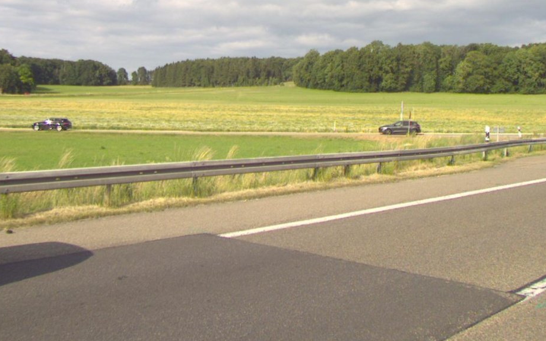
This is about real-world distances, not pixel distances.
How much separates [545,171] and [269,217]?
12512 mm

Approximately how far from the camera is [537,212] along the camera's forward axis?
34.2 feet

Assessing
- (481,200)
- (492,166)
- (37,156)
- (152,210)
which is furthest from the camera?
(37,156)

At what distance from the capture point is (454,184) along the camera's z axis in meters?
15.1

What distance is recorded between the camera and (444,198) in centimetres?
1224

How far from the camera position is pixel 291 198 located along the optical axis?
11.8 meters

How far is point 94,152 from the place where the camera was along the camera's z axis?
41640 millimetres

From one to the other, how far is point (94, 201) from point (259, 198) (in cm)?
335

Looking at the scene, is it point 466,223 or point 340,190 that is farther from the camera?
point 340,190

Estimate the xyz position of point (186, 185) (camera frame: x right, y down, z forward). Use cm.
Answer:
(-173, 28, 1161)

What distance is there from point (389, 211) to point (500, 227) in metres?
2.04

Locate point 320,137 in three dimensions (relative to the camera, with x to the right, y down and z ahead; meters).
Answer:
(4.76, -3.26, 61.19)

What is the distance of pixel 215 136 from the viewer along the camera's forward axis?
62230 millimetres

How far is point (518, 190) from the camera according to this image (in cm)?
1390

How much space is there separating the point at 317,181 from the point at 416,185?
240 cm

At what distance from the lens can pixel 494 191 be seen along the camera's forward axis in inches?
531

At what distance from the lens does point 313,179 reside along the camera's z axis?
1443 cm

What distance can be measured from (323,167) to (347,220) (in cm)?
546

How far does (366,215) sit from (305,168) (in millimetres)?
4848

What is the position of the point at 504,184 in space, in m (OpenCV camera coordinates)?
(5.59, 0.30, 15.09)

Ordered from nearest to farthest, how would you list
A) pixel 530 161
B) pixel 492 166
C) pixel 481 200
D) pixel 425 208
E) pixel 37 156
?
pixel 425 208 < pixel 481 200 < pixel 492 166 < pixel 530 161 < pixel 37 156

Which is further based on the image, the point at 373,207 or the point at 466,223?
the point at 373,207

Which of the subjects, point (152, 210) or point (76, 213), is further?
point (152, 210)
